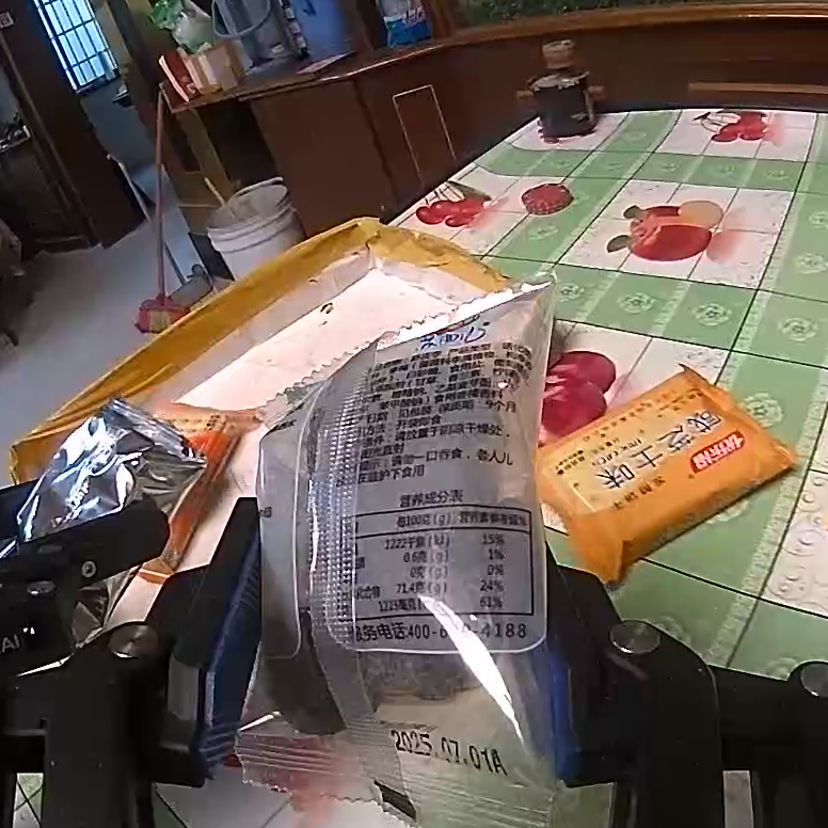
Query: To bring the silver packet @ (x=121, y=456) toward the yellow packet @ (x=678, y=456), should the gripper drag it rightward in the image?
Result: yes
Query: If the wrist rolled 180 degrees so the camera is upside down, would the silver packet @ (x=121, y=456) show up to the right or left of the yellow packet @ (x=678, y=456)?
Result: right
